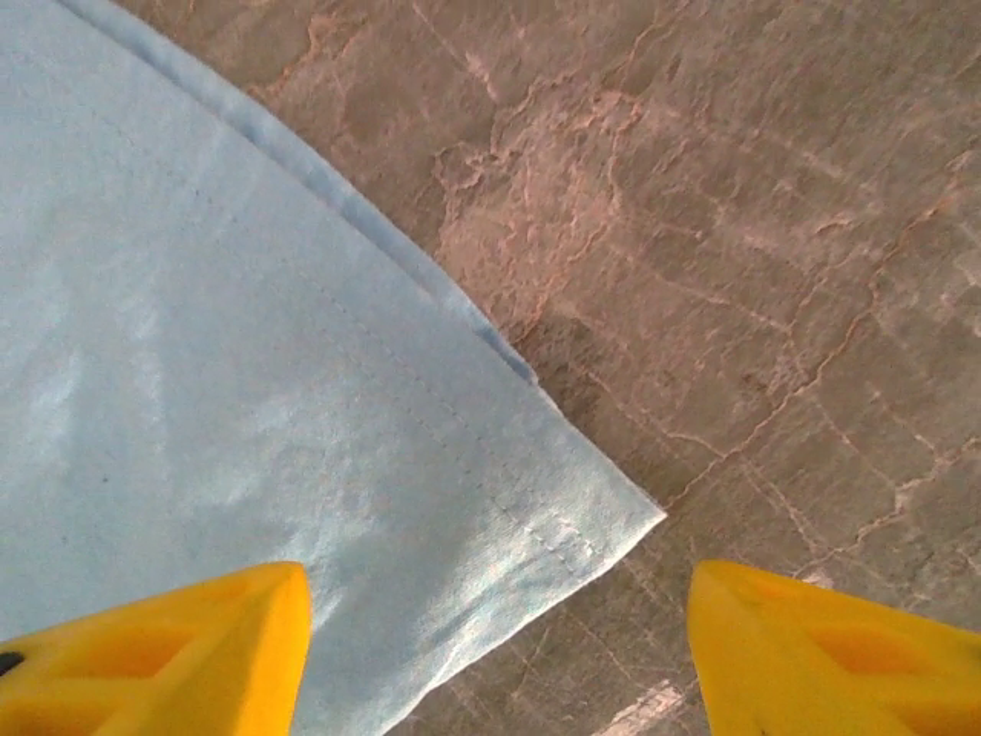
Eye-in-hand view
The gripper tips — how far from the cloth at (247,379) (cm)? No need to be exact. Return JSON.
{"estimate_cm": 8}
